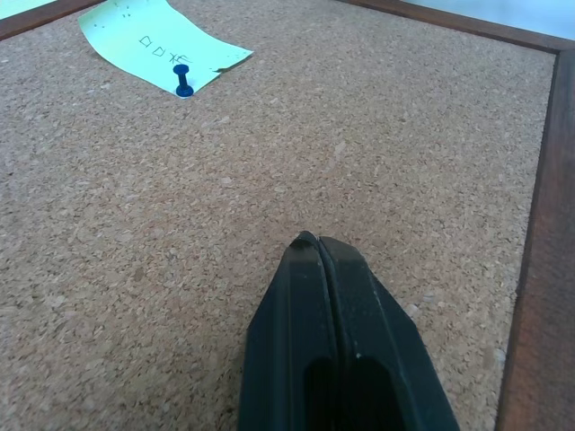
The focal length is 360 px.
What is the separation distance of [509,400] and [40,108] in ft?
0.63

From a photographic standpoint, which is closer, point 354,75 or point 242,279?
point 242,279

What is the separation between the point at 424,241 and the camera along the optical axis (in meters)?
0.11

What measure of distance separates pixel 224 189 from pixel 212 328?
0.163 feet

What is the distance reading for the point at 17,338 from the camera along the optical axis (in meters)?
0.09

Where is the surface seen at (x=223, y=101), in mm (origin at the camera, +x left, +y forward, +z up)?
(28, 156, 52)

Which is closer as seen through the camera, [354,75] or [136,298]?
[136,298]

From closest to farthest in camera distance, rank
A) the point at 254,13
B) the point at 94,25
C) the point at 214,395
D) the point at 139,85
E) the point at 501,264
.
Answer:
the point at 214,395, the point at 501,264, the point at 139,85, the point at 94,25, the point at 254,13

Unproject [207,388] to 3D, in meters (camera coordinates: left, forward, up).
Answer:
(0.019, 0.082, -0.040)

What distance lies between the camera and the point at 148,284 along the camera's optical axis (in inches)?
3.89

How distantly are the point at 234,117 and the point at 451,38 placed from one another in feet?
0.49

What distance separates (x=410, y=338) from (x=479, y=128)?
0.398 ft

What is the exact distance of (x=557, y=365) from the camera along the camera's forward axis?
3.41 inches

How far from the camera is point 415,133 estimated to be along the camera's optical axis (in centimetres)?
14.7

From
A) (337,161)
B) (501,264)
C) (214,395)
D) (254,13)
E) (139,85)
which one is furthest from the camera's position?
(254,13)

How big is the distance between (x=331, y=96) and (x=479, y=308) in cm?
10.9

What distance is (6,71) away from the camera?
167mm

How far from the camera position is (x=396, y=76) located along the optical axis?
17.6 cm

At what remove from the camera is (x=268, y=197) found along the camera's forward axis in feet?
0.40

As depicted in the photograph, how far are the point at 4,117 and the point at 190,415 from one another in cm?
14.4

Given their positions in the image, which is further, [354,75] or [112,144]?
[354,75]

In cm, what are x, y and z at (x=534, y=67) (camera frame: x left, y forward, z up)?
(-13.3, 18.9, 8.2)

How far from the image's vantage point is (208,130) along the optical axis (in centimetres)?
14.3
